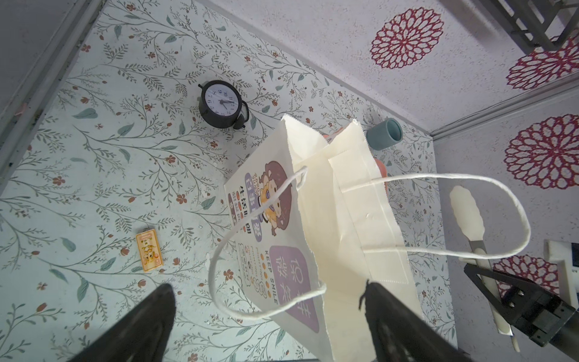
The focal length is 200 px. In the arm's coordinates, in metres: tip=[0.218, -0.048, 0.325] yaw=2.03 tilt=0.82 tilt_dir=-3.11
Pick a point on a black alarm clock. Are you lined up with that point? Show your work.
Black alarm clock: pixel (220, 101)
Where the gripper would land if lowered vertically: (200, 253)
Offset right in the image ≈ 0.013 m
Offset up in the image ≈ 0.285 m
Image right, in the arm's axes = (cos(yaw), sin(yaw)) = (cos(2.03), sin(2.03)) = (-0.443, 0.896)
Image up, in the arm's axes = (-sin(yaw), cos(yaw)) = (-0.896, -0.443)
Move = offset right × image right + offset up × image up = 0.013 × (-0.443, 0.896) + 0.285 × (-0.896, -0.443) = (-0.261, -0.115) m
New position = tip + move = (0.218, -0.048) + (-0.261, -0.115) = (-0.043, -0.163) m
Length of the move = √((-0.261)² + (-0.115)²) = 0.285 m
Lined up (within 0.02 m)? 0.285 ≥ 0.02, so no
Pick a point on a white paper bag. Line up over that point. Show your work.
White paper bag: pixel (298, 245)
Where the gripper would land if lowered vertically: (200, 253)
Offset right in the image ≈ 0.062 m
Offset up in the image ≈ 0.017 m
Image right, in the arm's axes = (cos(yaw), sin(yaw)) = (cos(2.03), sin(2.03)) = (-0.443, 0.896)
Image up, in the arm's axes = (-sin(yaw), cos(yaw)) = (-0.896, -0.443)
Move = offset right × image right + offset up × image up = 0.062 × (-0.443, 0.896) + 0.017 × (-0.896, -0.443) = (-0.043, 0.048) m
New position = tip + move = (0.218, -0.048) + (-0.043, 0.048) = (0.175, 0.000) m
Length of the move = √((-0.043)² + 0.048²) = 0.064 m
Lined up to begin with (within 0.02 m)? 0.064 ≥ 0.02, so no
